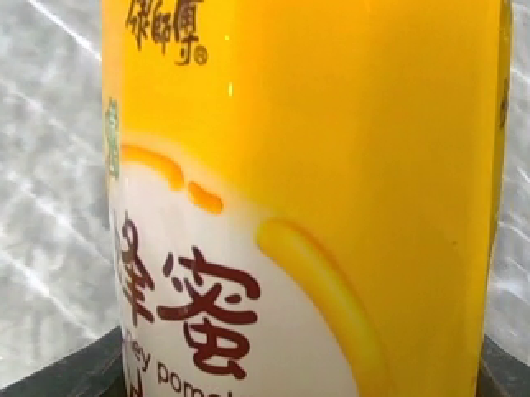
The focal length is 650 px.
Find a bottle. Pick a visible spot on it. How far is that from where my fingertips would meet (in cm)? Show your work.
Where the fingertips would meet: at (311, 311), depth ≈ 14.9 cm
Bottle: at (303, 12), depth ≈ 5.7 cm
Forward = object depth - fingertip depth = 5.7 - 14.9 = -9.2 cm
Right of the fingertips ≈ 0.3 cm
Down from the fingertips ≈ -3.7 cm
Total distance = √(forward² + right² + down²) = √((-9.2)² + 0.3² + (-3.7)²) = 9.9 cm
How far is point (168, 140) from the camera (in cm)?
6.4
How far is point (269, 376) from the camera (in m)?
0.070
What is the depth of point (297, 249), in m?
0.064
